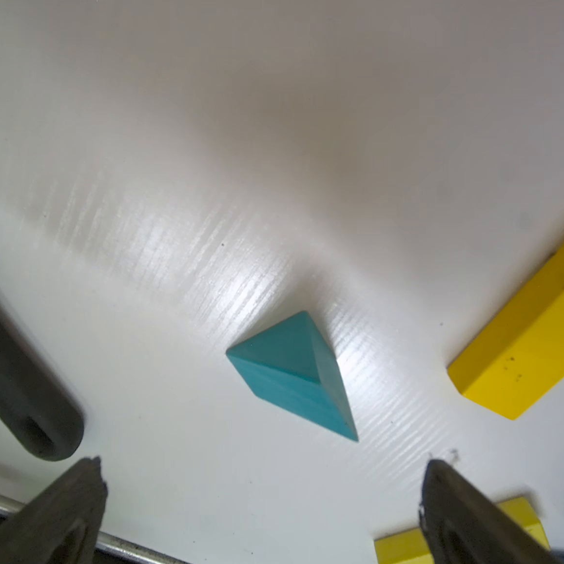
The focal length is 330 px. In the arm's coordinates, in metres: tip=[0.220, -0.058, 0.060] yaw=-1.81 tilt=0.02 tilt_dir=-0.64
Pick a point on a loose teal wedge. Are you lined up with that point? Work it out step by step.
Loose teal wedge: at (294, 377)
Where the gripper would land: (261, 384)
Gap right in the picture ≈ 0.011 m
Gap up in the picture ≈ 0.013 m
Picture right, in the arm's axes = (cos(yaw), sin(yaw)) = (cos(-1.81), sin(-1.81)) = (-0.237, -0.972)
Picture up, in the arm's axes = (-sin(yaw), cos(yaw)) = (0.972, -0.237)
Move = gap right × picture right + gap up × picture up = 0.011 × (-0.237, -0.972) + 0.013 × (0.972, -0.237) = (0.010, -0.014) m
Target = tip + move = (0.220, -0.058) + (0.010, -0.014) = (0.230, -0.072) m
Distance to move = √(0.010² + (-0.014)²) = 0.017 m
Lined up (within 0.02 m)? 0.017 < 0.02, so yes
